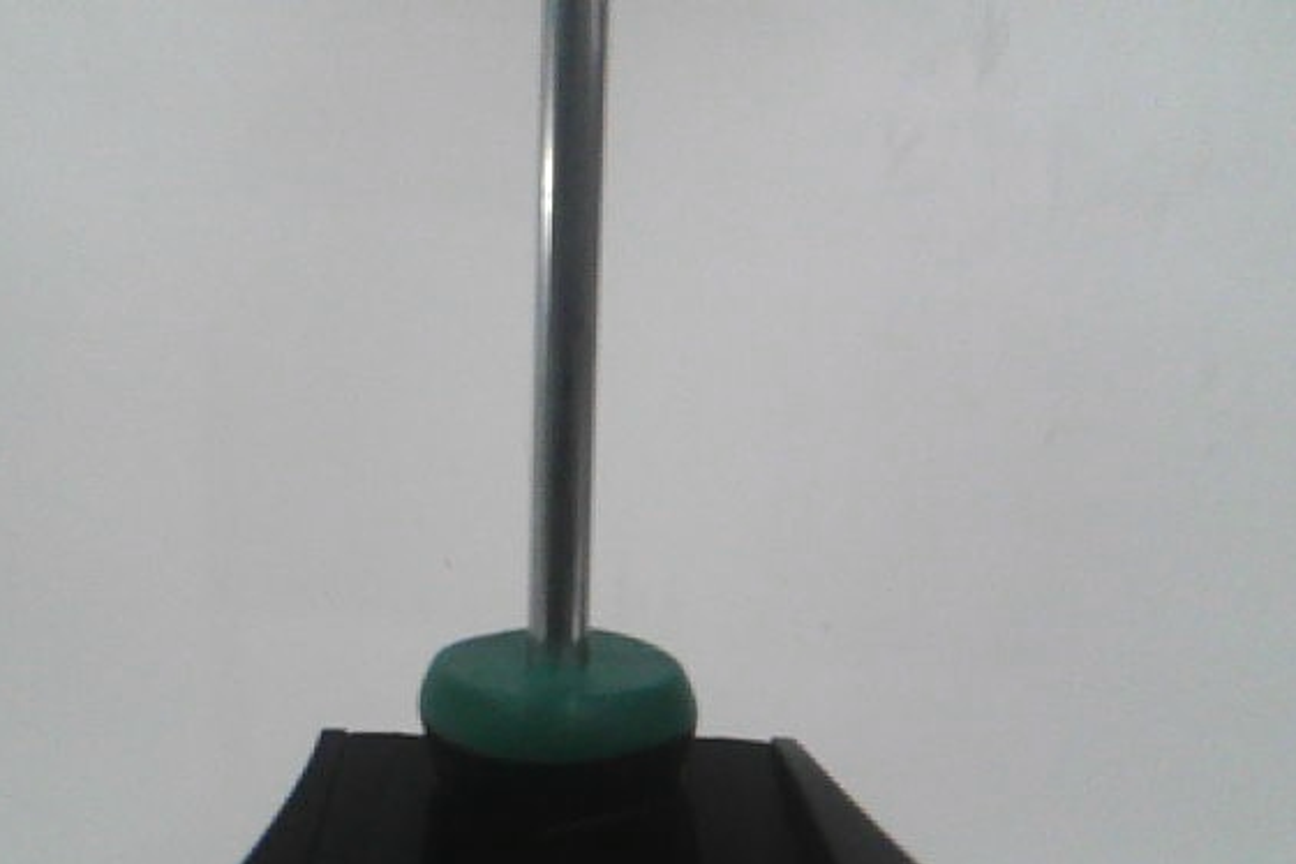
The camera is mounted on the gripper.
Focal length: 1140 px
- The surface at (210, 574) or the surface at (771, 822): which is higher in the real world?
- The surface at (771, 822).
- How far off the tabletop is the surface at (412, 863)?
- 15.5 cm.
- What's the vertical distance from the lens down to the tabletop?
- 25.1 cm.
